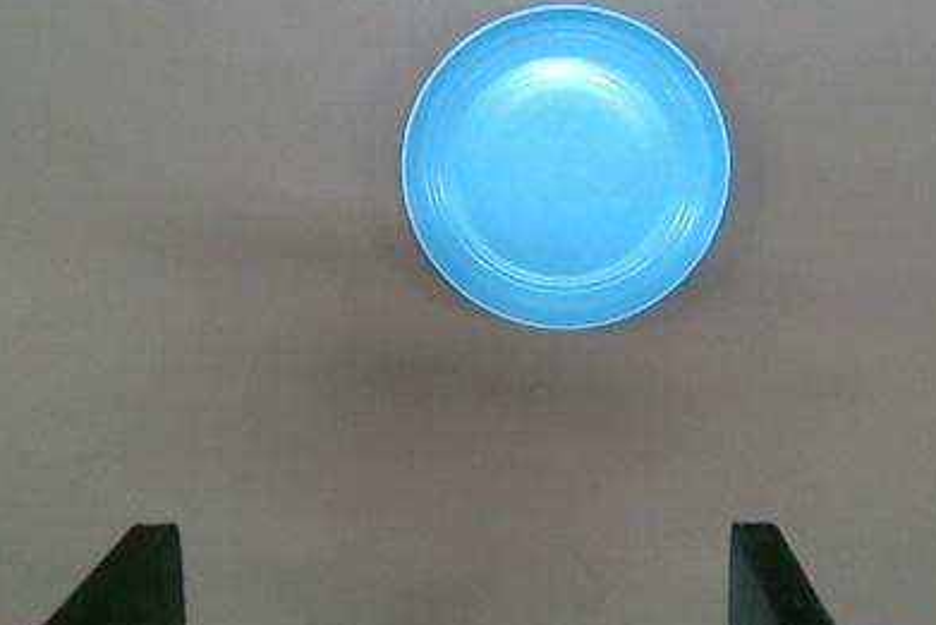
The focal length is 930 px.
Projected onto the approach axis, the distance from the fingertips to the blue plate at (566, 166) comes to 418 mm.
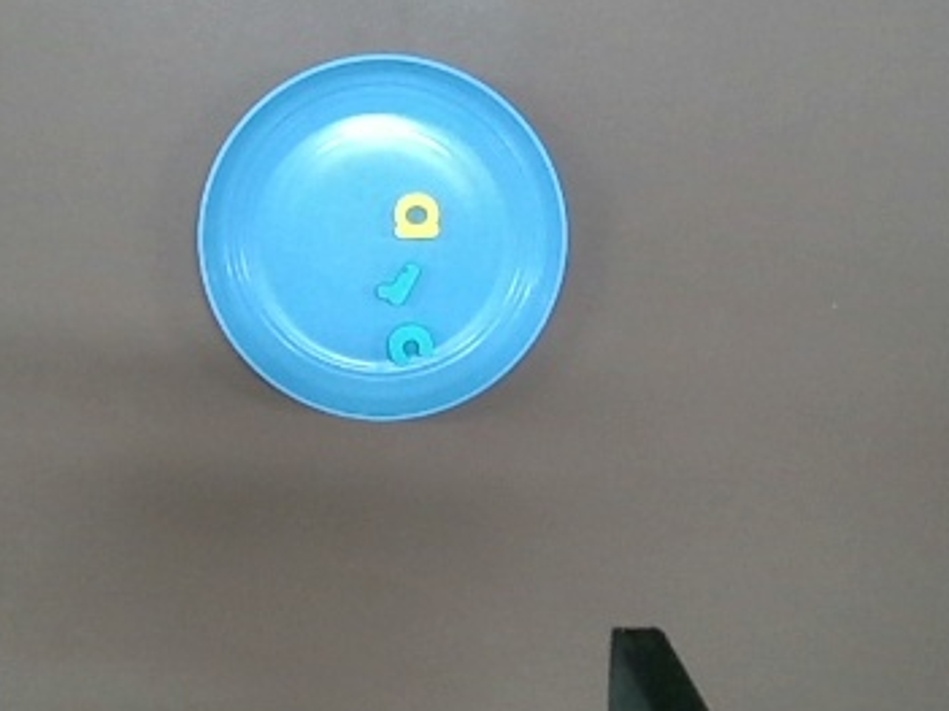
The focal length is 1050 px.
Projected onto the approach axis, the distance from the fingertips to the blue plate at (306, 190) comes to 416 mm.
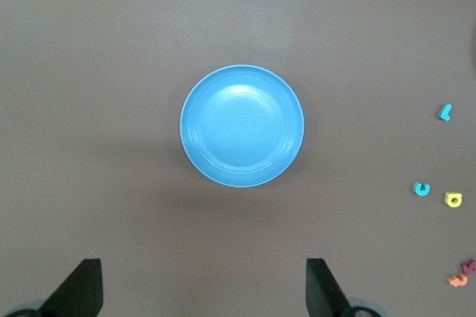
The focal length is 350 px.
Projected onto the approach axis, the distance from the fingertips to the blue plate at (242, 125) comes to 410 mm.
